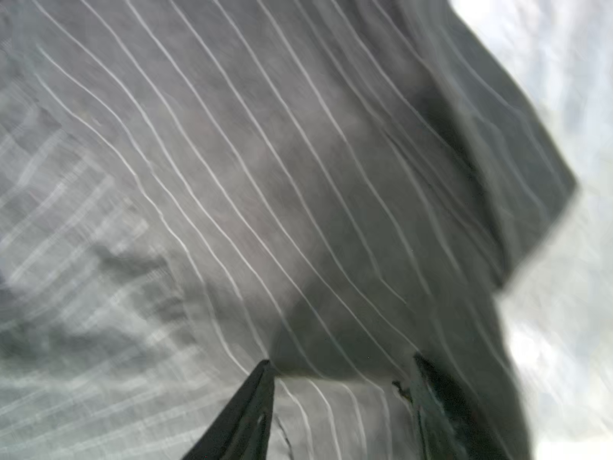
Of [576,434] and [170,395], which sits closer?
[576,434]

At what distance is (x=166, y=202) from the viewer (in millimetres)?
109

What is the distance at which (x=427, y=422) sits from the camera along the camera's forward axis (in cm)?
7.4

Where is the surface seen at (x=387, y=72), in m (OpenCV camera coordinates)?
(0.027, -0.049, 0.082)

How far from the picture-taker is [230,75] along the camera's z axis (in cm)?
9.5

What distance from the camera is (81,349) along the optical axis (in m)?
0.130

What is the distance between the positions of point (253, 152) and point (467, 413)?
0.101 m

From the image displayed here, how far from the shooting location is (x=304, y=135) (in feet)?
0.300

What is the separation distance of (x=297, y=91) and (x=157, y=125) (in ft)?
0.186

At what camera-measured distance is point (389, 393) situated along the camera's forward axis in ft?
0.305

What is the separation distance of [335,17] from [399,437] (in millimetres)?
139

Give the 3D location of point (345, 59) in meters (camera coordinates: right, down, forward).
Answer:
(0.014, -0.054, 0.085)

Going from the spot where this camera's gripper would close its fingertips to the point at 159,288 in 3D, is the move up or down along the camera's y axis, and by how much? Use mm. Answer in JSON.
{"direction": "up", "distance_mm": 27}

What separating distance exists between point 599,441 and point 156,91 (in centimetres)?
19.3

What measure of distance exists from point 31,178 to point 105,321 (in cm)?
6.3

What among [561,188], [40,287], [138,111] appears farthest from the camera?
[40,287]

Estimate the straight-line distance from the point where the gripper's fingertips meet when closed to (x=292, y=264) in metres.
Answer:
0.041

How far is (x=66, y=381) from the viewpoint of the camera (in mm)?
135

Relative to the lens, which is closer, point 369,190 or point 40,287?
point 369,190

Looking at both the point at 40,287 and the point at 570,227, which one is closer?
the point at 570,227

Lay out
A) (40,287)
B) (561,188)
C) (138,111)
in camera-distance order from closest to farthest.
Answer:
(561,188), (138,111), (40,287)

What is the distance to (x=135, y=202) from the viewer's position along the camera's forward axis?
0.113 m

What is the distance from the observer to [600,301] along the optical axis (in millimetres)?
71

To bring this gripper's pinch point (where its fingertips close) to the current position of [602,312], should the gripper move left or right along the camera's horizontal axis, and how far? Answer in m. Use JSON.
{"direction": "right", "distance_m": 0.083}

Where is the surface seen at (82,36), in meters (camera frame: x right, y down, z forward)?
(-0.084, -0.069, 0.109)

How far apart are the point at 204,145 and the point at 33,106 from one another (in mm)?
77

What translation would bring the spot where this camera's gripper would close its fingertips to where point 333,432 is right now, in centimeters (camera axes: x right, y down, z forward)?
(0.0, 2.6, 0.8)
